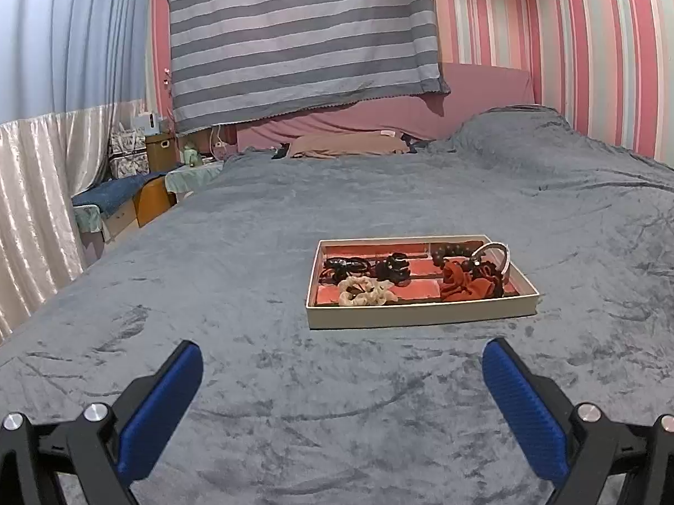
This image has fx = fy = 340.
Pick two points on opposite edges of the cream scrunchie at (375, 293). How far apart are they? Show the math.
Physical span ≈ 7.7 cm
Opposite edges: (341, 291), (391, 291)
Span in the image = 391 − 341 = 50 px
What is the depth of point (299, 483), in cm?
23.7
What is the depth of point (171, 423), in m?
0.08
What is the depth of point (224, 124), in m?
2.02
